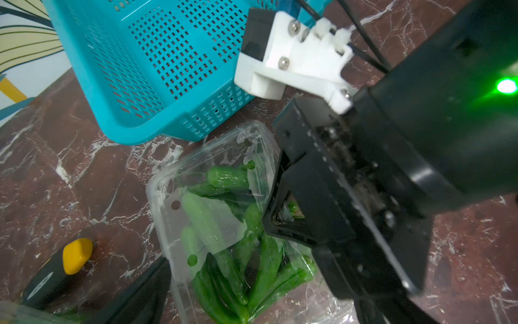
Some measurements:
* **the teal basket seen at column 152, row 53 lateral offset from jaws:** Left by 16.8 cm.
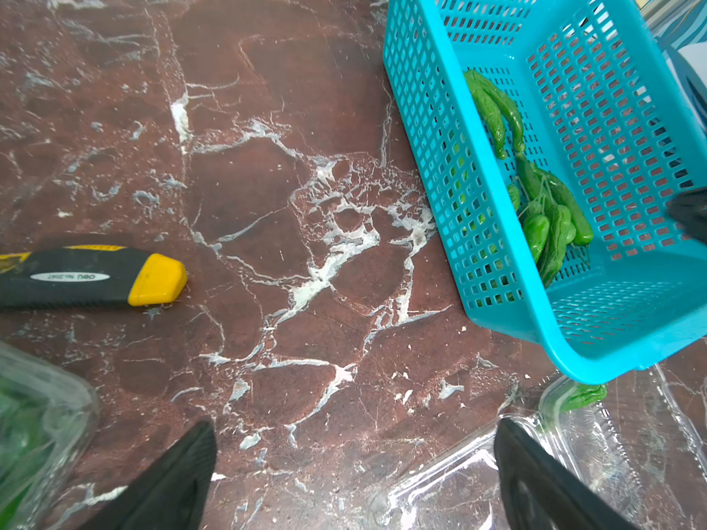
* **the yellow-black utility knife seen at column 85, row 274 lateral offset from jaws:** Left by 15.9 cm.
